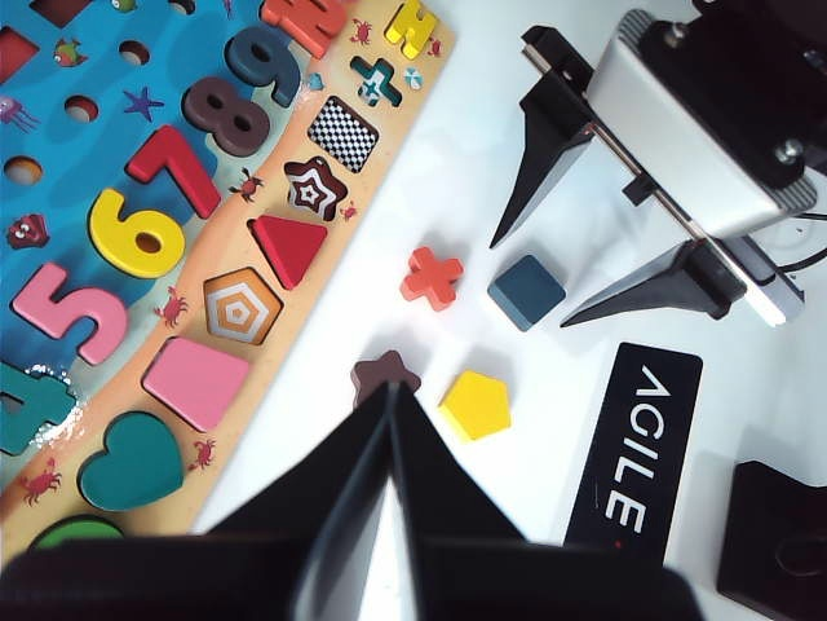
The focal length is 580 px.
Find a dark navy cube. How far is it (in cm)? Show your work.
Pixel: (526, 291)
Edge pixels: (504, 310), (549, 272)
Apparent size = √((549 - 504)² + (310 - 272)²) = 59 px
True size ≈ 3.5 cm
Distance from the camera = focal length · true size / apparent size = 580 · 3.5 / 59 = 34.4 cm
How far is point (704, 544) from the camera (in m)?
0.351
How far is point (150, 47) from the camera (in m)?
0.266
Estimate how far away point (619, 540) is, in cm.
33.0
